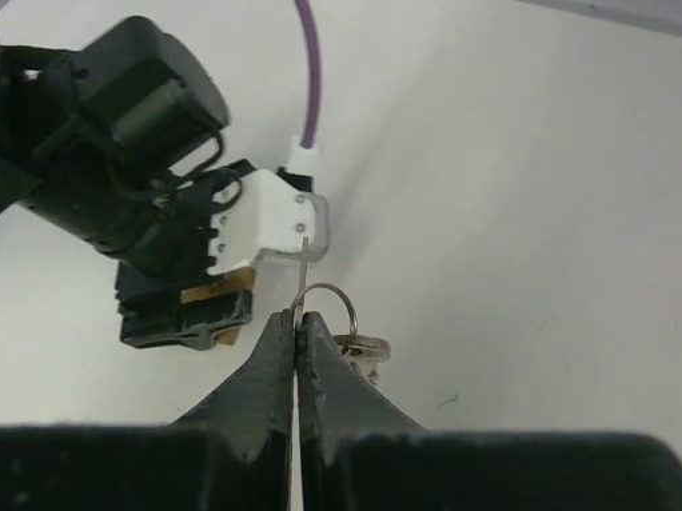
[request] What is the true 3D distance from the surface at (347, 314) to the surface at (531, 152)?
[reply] Around 0.210 m.
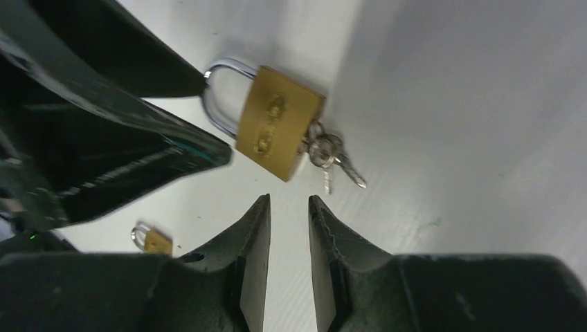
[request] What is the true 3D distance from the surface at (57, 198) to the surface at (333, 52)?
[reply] Around 0.161 m.
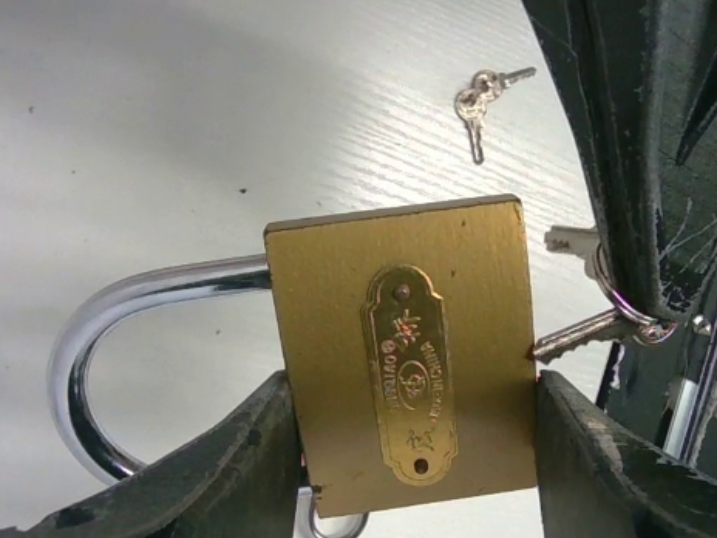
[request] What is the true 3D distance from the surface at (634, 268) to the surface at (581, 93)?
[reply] Around 0.036 m.
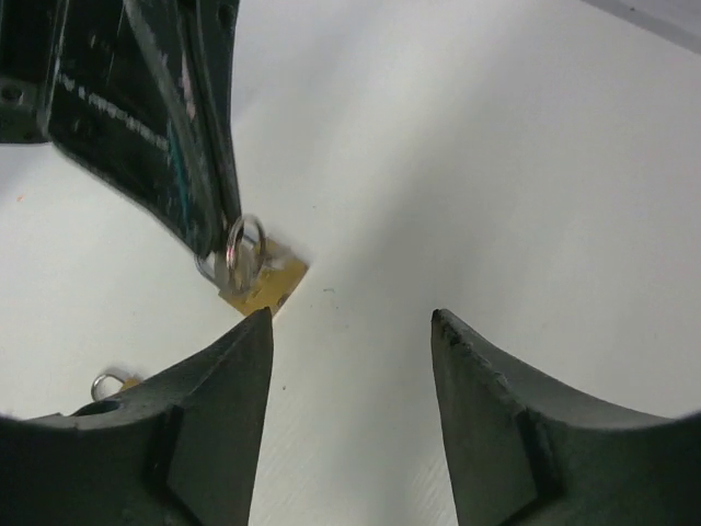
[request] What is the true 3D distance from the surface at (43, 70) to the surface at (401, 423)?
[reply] Around 0.331 m.
